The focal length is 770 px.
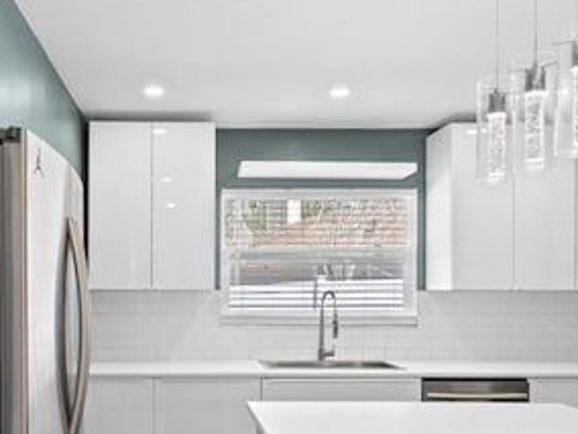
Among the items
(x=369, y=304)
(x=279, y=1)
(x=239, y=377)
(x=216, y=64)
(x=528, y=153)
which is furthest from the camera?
(x=369, y=304)

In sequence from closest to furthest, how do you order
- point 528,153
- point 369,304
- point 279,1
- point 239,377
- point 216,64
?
point 528,153, point 279,1, point 216,64, point 239,377, point 369,304

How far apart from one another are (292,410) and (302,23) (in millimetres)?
1525

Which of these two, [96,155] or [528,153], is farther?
[96,155]

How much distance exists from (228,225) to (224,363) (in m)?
0.94

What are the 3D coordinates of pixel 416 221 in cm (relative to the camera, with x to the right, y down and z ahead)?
(83, 4, 530)

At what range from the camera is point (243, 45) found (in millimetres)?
3436

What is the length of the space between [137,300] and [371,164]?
170 cm

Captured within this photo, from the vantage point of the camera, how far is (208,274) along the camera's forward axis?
4.60 meters

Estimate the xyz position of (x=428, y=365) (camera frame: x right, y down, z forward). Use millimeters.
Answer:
(853, 930, 4864)

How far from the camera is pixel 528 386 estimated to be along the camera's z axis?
4.59 metres

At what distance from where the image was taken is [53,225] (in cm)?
225

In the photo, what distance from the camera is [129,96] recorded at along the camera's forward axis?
167 inches

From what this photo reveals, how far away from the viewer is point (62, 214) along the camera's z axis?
2357 mm

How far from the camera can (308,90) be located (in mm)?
4225

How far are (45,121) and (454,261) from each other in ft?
8.45

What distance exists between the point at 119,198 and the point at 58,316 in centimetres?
235

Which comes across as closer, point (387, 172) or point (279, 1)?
point (279, 1)

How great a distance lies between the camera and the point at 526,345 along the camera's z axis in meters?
5.24

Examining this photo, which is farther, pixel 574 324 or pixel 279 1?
pixel 574 324

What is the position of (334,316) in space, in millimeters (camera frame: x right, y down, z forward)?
(287, 652, 5029)

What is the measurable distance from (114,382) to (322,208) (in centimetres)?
187

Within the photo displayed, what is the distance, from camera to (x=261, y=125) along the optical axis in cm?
507
